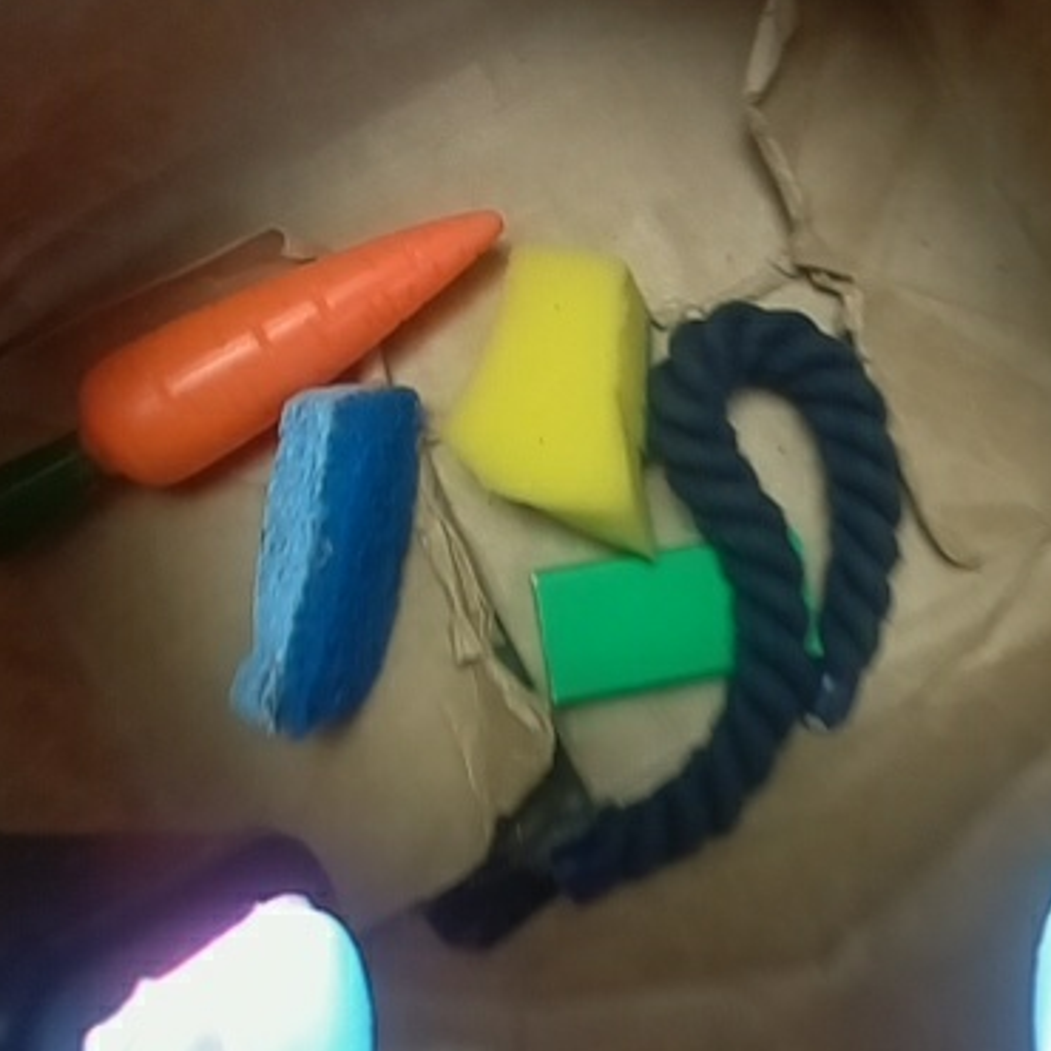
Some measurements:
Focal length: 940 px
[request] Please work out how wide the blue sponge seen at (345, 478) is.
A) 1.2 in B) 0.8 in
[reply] A
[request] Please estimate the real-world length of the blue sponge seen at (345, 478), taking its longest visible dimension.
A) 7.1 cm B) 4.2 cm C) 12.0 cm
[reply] A
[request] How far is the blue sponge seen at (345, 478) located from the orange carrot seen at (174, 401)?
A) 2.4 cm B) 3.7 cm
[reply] B
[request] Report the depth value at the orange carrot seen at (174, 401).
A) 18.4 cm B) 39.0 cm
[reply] A
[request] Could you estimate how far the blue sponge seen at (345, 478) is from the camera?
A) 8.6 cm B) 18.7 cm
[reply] B
